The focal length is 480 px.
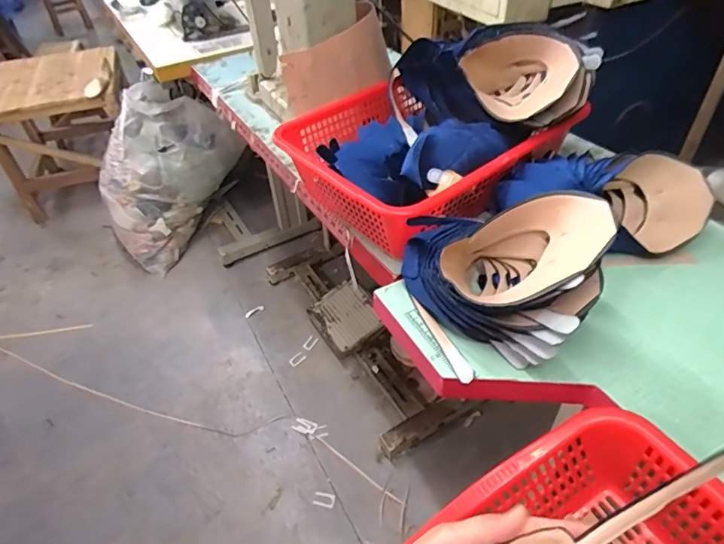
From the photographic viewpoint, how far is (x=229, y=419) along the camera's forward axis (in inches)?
51.74

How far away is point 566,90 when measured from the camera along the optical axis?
619 millimetres

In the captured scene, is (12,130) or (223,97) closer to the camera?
(223,97)

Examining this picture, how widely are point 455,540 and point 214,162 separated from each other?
1510mm

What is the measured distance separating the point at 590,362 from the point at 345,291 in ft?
3.33

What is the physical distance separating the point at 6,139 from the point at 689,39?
7.359 feet

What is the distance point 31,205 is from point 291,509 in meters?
1.71

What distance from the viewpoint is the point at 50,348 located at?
5.033 feet

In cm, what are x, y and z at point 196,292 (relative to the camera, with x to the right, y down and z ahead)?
(-59.5, 7.5, 172.4)

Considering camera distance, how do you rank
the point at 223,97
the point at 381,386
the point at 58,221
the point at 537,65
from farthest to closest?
the point at 58,221 → the point at 381,386 → the point at 223,97 → the point at 537,65

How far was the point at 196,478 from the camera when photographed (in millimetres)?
1204

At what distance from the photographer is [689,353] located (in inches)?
21.26

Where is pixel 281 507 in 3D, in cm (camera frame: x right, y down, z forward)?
(-19.2, 56.5, 114.9)

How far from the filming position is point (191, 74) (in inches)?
49.20

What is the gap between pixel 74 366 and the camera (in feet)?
4.86

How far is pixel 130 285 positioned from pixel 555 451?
1581 mm

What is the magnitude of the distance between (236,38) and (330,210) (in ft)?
2.92

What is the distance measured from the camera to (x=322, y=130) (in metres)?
0.80

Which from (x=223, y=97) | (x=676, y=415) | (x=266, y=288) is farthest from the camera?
(x=266, y=288)

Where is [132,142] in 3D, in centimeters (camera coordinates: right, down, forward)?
(-76.1, -43.0, 158.5)

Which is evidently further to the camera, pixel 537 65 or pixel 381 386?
pixel 381 386

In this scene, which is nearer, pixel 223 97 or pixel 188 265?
pixel 223 97

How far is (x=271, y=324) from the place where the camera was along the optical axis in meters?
1.53
